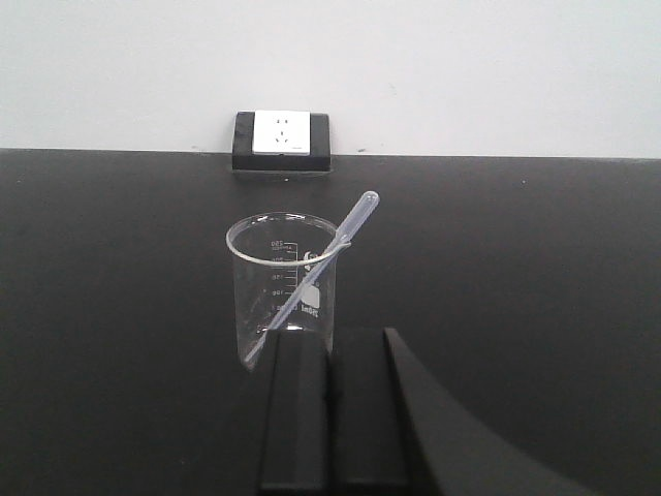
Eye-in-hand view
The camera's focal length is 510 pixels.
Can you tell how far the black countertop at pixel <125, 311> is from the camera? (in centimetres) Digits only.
43.3

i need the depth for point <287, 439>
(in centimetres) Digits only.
7.8

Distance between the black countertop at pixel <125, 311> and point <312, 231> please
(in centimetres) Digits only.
19.0

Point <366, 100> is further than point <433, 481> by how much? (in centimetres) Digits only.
76.4

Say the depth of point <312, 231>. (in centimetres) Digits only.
35.7

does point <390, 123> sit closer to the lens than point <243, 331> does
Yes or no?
No.

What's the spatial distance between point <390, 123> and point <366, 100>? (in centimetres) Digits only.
5.7

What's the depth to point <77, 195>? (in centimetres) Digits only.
65.9

